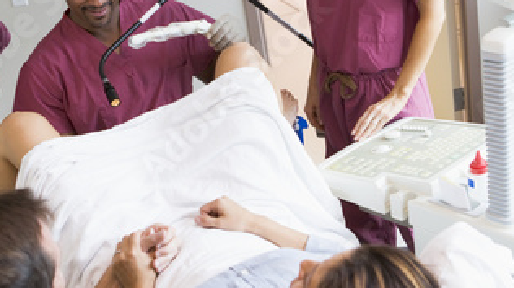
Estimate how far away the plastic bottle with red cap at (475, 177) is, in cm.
127.8
